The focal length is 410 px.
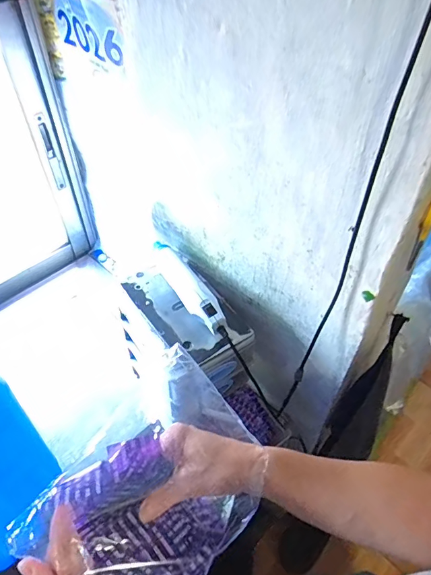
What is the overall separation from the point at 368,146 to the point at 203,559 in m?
0.424

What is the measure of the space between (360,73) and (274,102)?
10.3 centimetres

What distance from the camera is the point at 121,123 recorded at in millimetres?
767

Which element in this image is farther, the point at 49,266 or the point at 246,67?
the point at 49,266

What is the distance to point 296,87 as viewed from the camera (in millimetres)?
409

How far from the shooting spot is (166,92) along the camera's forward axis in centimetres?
56.7

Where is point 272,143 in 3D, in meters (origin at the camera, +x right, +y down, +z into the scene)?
(0.065, -0.165, 0.470)

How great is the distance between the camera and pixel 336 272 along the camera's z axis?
509 millimetres

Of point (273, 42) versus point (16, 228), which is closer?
point (273, 42)

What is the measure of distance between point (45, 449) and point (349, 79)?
585 mm

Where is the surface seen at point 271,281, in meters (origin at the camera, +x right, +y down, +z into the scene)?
(0.084, -0.009, 0.621)

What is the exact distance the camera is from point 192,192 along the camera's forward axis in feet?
2.118

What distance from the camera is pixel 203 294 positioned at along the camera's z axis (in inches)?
24.98

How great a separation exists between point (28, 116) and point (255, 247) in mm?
615

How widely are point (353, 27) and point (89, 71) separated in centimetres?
57.8

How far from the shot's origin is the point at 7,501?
0.533 metres

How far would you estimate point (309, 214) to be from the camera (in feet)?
1.606

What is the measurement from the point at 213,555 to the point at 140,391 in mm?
468

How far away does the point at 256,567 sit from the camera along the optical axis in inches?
49.38

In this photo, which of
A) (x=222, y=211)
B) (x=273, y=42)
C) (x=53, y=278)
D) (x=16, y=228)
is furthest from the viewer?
(x=53, y=278)

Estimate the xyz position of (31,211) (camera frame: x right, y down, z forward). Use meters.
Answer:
(-0.454, -0.189, 1.020)

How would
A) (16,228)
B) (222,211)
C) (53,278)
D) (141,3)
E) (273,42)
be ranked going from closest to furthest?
1. (273,42)
2. (141,3)
3. (222,211)
4. (16,228)
5. (53,278)

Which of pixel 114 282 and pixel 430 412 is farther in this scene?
pixel 430 412
